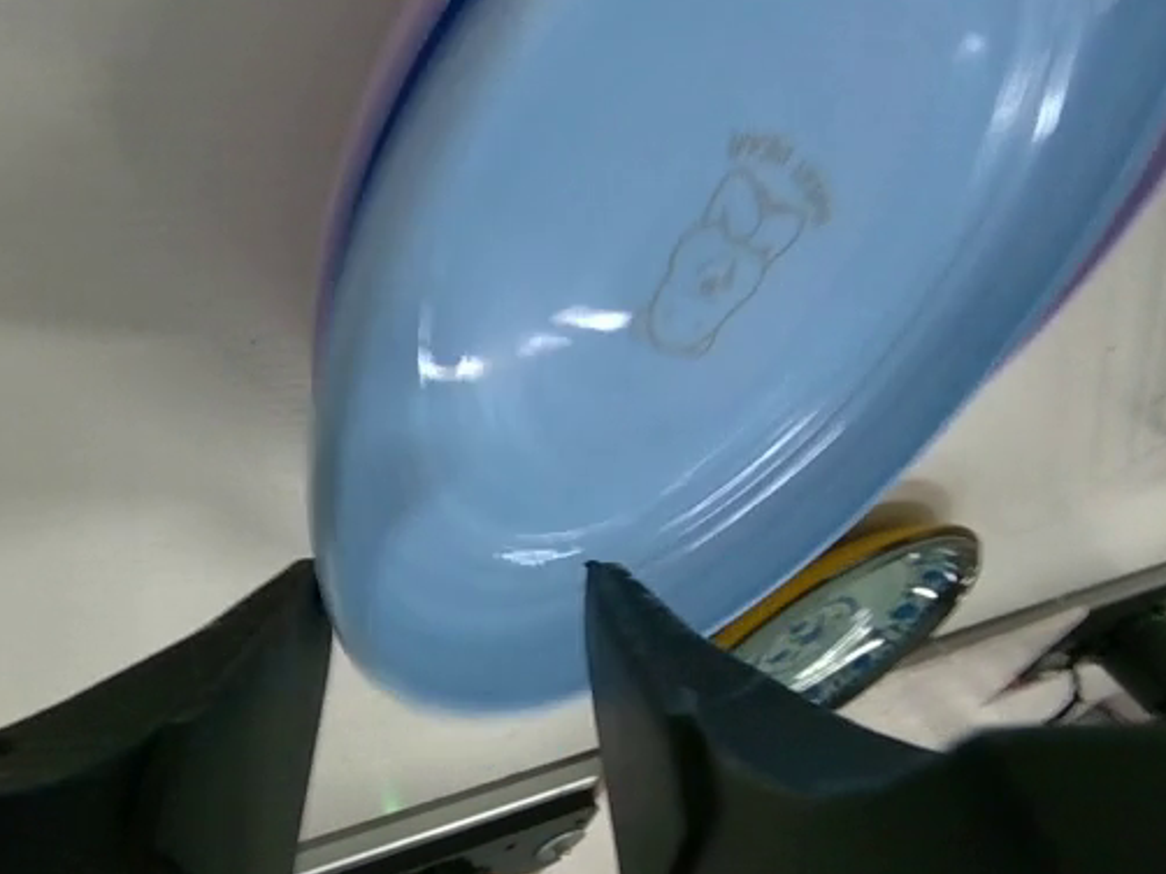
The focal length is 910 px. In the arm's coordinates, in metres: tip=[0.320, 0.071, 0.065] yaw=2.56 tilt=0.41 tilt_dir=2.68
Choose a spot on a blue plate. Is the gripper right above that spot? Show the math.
Blue plate: pixel (728, 187)
Going straight down, the gripper lands at: (406, 482)
Gap right in the image ≈ 0.071 m
Gap up in the image ≈ 0.034 m
Image right, in the arm's axes = (cos(yaw), sin(yaw)) = (cos(2.56), sin(2.56)) = (-0.836, 0.549)
Image up, in the arm's axes = (-sin(yaw), cos(yaw)) = (-0.549, -0.836)
Move = gap right × image right + gap up × image up = 0.071 × (-0.836, 0.549) + 0.034 × (-0.549, -0.836) = (-0.078, 0.011) m
Target = tip + move = (0.320, 0.071) + (-0.078, 0.011) = (0.242, 0.082) m
Length of the move = √((-0.078)² + 0.011²) = 0.079 m
Lined up (within 0.02 m)? 0.079 ≥ 0.02, so no
